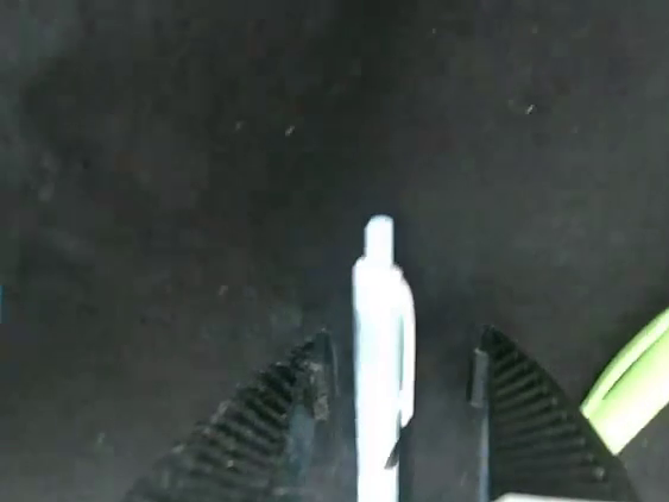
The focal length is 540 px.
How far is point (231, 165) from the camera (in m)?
0.126
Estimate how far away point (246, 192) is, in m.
0.128
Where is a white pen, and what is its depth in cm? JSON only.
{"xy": [382, 296], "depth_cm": 13.1}
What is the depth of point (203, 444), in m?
0.096
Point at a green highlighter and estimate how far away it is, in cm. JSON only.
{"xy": [642, 371], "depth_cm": 14.3}
